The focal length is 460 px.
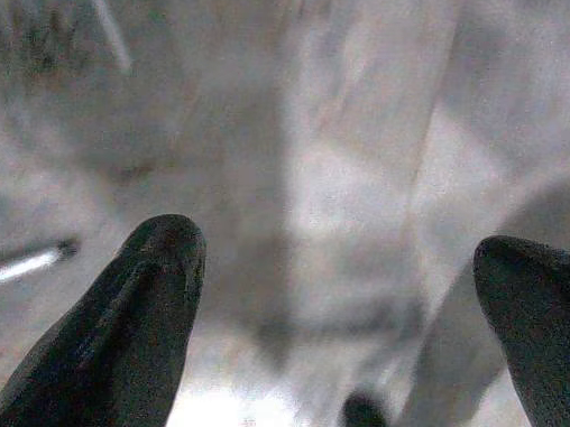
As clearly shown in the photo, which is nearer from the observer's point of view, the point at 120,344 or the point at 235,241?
the point at 120,344

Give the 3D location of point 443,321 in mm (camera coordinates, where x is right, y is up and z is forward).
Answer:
(226, -153, 631)

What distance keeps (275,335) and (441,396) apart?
247 mm

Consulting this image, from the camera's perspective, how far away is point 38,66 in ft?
2.90

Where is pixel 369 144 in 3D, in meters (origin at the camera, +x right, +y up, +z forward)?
(0.134, 0.111, 0.717)

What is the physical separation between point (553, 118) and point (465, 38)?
0.19 metres

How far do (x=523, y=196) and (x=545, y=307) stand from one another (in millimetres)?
660

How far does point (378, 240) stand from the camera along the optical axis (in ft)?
2.22

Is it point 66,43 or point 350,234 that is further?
point 66,43

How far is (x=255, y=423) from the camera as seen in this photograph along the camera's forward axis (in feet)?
2.11

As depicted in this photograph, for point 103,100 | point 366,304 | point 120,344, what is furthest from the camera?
point 103,100

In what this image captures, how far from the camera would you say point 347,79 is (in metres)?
0.75

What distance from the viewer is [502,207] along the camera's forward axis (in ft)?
2.15

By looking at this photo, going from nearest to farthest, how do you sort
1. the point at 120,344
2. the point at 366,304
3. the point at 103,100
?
the point at 120,344, the point at 366,304, the point at 103,100

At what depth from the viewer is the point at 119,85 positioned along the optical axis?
2.802 ft

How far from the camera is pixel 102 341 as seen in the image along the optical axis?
62 millimetres

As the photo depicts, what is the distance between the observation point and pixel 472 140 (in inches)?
27.09

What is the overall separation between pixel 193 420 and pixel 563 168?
661 millimetres

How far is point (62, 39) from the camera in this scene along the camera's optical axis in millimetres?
887

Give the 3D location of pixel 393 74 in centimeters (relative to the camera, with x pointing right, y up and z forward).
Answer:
(17.8, 22.9, 73.8)

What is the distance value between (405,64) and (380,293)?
1.235ft

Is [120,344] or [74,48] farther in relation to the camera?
[74,48]

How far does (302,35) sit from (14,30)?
22.15 inches
